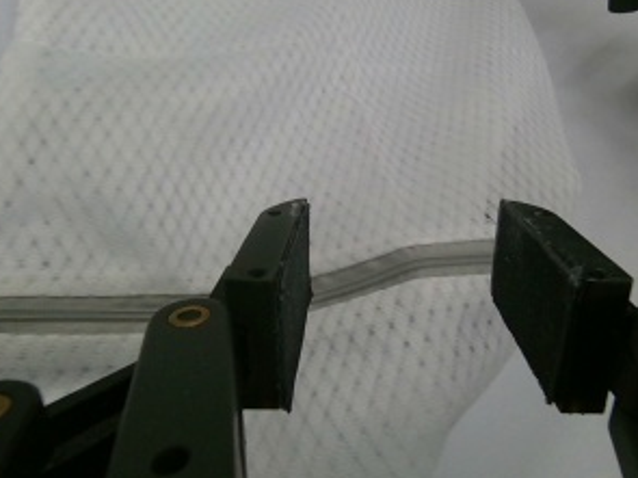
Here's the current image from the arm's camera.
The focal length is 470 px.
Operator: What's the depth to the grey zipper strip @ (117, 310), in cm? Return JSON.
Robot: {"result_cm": 16.0}
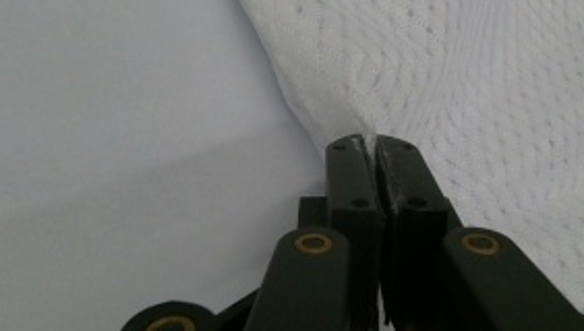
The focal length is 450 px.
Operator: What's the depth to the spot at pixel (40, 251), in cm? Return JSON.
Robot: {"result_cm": 10.2}
